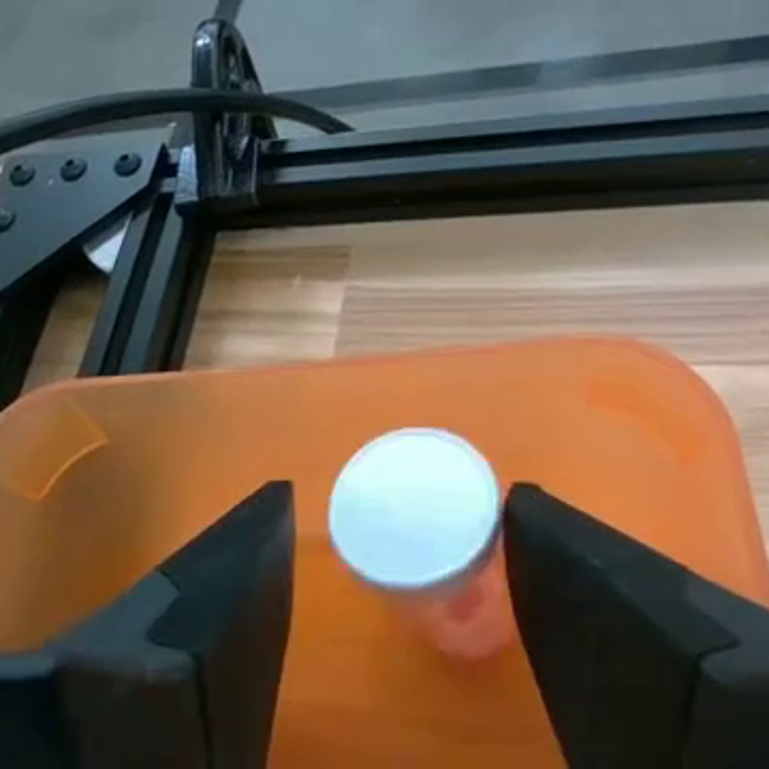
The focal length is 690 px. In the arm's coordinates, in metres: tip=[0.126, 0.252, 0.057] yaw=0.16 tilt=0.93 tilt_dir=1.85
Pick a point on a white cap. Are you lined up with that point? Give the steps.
White cap: at (411, 507)
Going straight down, the gripper lands at: (401, 511)
Gap right in the picture ≈ 0.003 m
Gap up in the picture ≈ -0.002 m
Picture right, in the arm's axes = (cos(yaw), sin(yaw)) = (cos(0.16), sin(0.16)) = (0.987, 0.159)
Picture up, in the arm's axes = (-sin(yaw), cos(yaw)) = (-0.159, 0.987)
Move = gap right × picture right + gap up × picture up = 0.003 × (0.987, 0.159) + (-0.002) × (-0.159, 0.987) = (0.003, -0.001) m
New position = tip + move = (0.126, 0.252) + (0.003, -0.001) = (0.129, 0.251) m
Length of the move = √(0.003² + (-0.001)²) = 0.003 m
Lined up (within 0.02 m)? 0.003 < 0.02, so yes
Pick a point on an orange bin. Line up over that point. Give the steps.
Orange bin: at (182, 462)
Going straight down, the gripper lands at: (401, 511)
Gap right in the picture ≈ -0.046 m
Gap up in the picture ≈ 0.023 m
Picture right, in the arm's axes = (cos(yaw), sin(yaw)) = (cos(0.16), sin(0.16)) = (0.987, 0.159)
Picture up, in the arm's axes = (-sin(yaw), cos(yaw)) = (-0.159, 0.987)
Move = gap right × picture right + gap up × picture up = -0.046 × (0.987, 0.159) + 0.023 × (-0.159, 0.987) = (-0.049, 0.015) m
New position = tip + move = (0.126, 0.252) + (-0.049, 0.015) = (0.077, 0.267) m
Length of the move = √((-0.049)² + 0.015²) = 0.051 m
Lined up before moving (within 0.02 m)? 0.051 ≥ 0.02, so no
